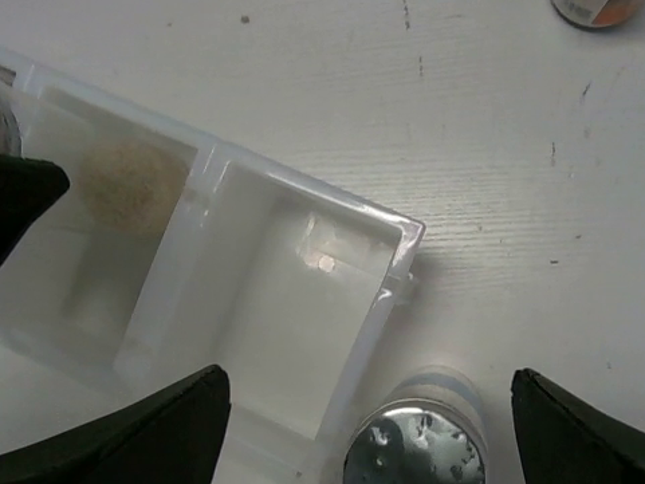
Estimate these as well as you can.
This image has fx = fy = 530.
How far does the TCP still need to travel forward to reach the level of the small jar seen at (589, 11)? Around 10.2 inches
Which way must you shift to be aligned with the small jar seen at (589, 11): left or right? Right
